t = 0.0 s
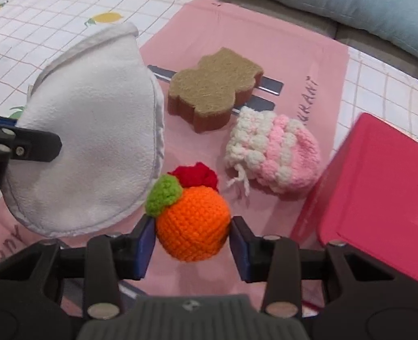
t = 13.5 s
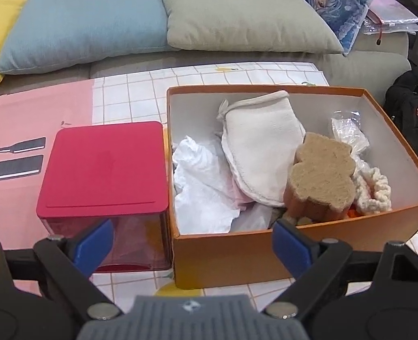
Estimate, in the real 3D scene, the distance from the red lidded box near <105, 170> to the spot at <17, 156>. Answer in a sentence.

distance from the red lidded box near <105, 170> to the spot at <17, 156> is roughly 276 millimetres

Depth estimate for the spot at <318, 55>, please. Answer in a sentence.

The camera sees the spot at <318, 55> at a depth of 755 millimetres.

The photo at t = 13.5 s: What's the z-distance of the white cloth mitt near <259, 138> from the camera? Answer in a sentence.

The depth at the white cloth mitt near <259, 138> is 373 millimetres.

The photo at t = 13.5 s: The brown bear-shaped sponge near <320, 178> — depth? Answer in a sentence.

In camera coordinates, the brown bear-shaped sponge near <320, 178> has a depth of 314 millimetres.

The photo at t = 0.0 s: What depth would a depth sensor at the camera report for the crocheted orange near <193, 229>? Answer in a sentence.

The distance between the lens and the crocheted orange near <193, 229> is 130 millimetres.

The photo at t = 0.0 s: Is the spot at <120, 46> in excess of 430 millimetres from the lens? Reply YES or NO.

NO

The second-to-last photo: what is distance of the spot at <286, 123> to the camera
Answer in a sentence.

The distance between the lens and the spot at <286, 123> is 305 millimetres.

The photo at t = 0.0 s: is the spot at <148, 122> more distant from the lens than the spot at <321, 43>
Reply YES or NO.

NO

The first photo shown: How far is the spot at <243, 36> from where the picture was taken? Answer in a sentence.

The distance between the lens and the spot at <243, 36> is 443 millimetres.

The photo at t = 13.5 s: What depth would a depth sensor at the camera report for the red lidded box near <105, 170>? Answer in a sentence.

Relative to the camera, the red lidded box near <105, 170> sits at a depth of 272 millimetres.

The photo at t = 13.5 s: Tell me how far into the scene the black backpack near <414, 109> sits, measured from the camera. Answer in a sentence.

The estimated depth of the black backpack near <414, 109> from the camera is 758 millimetres.

